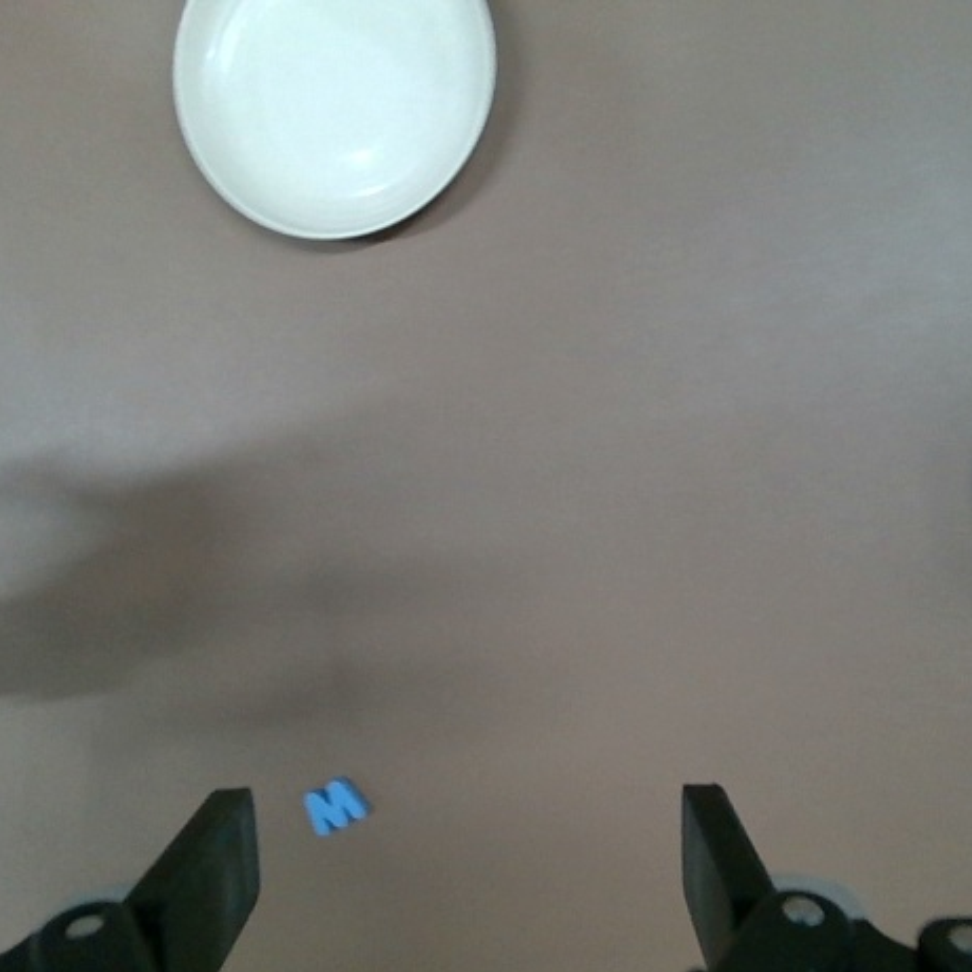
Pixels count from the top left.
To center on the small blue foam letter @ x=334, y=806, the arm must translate left.
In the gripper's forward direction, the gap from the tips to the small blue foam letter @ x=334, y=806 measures 0.37 m.
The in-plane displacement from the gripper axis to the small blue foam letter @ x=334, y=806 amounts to 0.12 m left and 0.19 m down.
